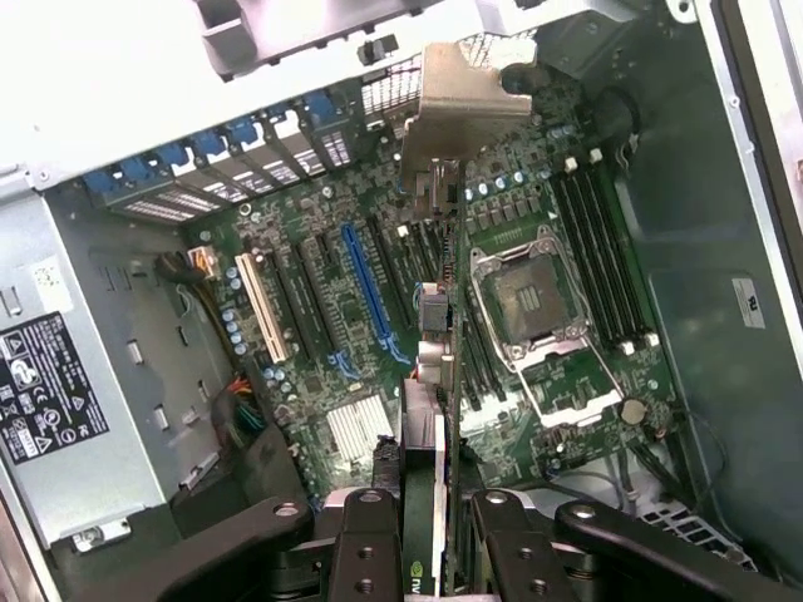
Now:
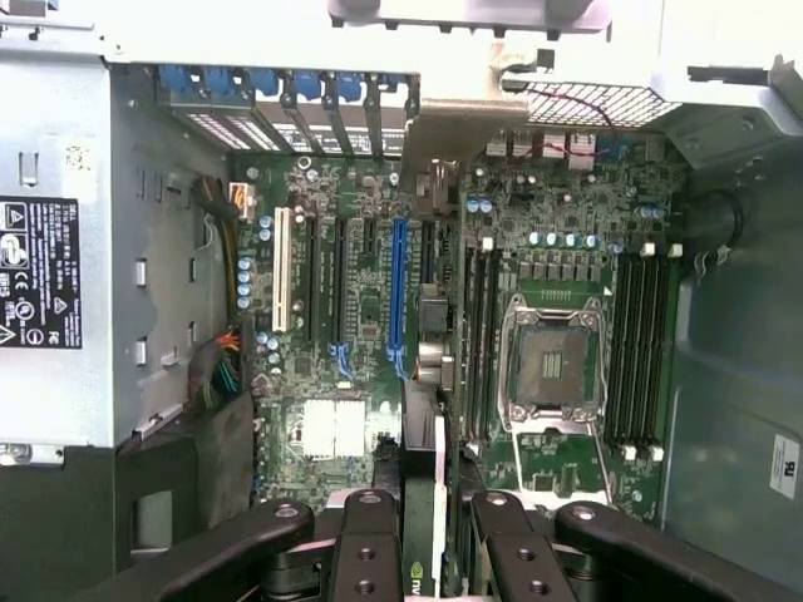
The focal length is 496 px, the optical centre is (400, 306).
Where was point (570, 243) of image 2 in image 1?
[501, 186]
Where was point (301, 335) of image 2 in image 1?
[302, 358]
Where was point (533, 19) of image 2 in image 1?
[394, 7]
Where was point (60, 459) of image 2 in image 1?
[127, 529]
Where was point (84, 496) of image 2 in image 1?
[158, 551]
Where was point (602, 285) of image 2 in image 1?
[545, 211]
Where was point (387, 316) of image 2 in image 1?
[368, 313]
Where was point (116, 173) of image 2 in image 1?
[81, 277]
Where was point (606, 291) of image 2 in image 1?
[551, 215]
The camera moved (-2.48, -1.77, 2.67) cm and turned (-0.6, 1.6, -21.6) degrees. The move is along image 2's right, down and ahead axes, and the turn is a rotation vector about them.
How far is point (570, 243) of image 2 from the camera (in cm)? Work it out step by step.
Match in image 1: (501, 186)
Lens distortion: small
Without the rotation = (501, 186) rotated by (0.6, -1.6, 21.6) degrees = (525, 224)
Disparity in x = 525 − 570 = -45 px
Pixels from centre = 525 − 400 = 125 px
Depth = (focal length × move right − pixels from centre × move ahead) ÷ disparity = (496 × (-2.48) − 125 × 2.67) ÷ (-45) = (-1230.08 − 333.75) ÷ (-45) = -1563.83 ÷ (-45) = 34.8 cm
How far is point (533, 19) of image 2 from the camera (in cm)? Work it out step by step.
Match in image 1: (394, 7)
Lens distortion: small
Without the rotation = (394, 7) rotated by (0.6, -1.6, 21.6) degrees = (492, 17)
Disparity in x = 492 − 533 = -41 px
Pixels from centre = 492 − 400 = 92 px
Depth = (focal length × move right − pixels from centre × move ahead) ÷ disparity = (496 × (-2.48) − 92 × 2.67) ÷ (-41) = (-1230.08 − 245.64) ÷ (-41) = -1475.72 ÷ (-41) = 36.0 cm
